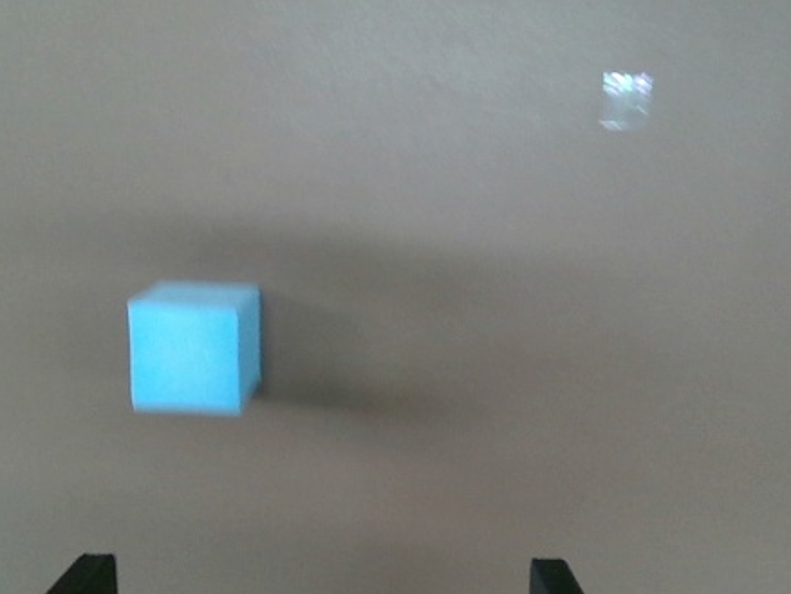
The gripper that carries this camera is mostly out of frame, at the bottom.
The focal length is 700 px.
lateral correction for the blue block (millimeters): 84 to the left
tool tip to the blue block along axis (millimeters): 213
